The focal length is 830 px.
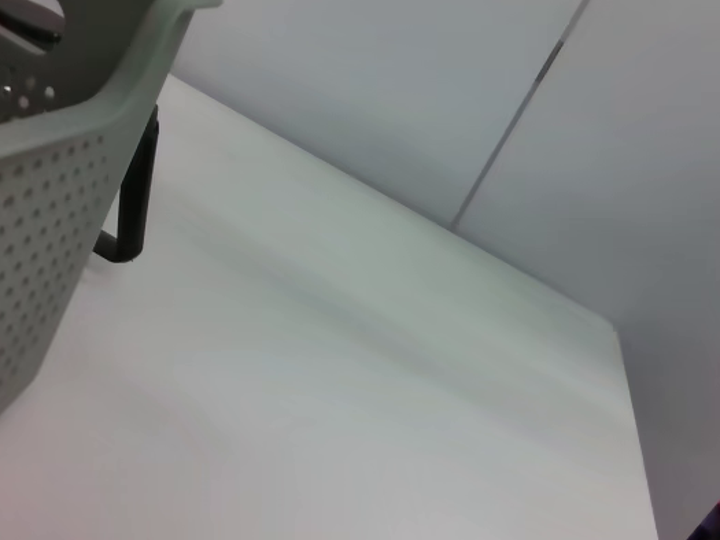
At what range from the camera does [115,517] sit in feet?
1.090

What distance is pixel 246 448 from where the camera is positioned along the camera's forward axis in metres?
0.406

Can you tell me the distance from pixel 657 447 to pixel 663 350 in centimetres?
11.0

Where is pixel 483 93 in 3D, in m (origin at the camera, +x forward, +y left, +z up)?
(0.836, -0.122, 0.175)

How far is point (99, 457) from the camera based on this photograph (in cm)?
35.5

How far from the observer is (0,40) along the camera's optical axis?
0.357m

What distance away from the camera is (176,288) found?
0.505 meters

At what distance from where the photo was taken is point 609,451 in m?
0.602

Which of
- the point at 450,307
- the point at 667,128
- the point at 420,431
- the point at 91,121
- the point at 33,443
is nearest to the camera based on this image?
the point at 91,121

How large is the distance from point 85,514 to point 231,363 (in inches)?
5.81

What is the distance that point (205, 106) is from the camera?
0.838 m

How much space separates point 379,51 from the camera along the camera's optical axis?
845mm

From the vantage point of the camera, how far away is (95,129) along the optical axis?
246mm

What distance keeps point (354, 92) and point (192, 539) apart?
60.1 cm

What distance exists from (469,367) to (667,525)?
0.450 meters

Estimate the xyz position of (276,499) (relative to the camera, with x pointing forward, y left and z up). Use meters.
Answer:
(0.386, 0.039, -0.106)

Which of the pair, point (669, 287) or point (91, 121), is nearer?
point (91, 121)

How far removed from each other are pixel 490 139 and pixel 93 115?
2.090 ft

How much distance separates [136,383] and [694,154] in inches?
23.86

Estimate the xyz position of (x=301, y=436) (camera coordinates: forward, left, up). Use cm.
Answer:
(43.7, 3.1, -8.7)

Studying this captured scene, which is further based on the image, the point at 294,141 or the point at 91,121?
the point at 294,141

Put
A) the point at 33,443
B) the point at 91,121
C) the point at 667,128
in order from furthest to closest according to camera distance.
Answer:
the point at 667,128 > the point at 33,443 > the point at 91,121
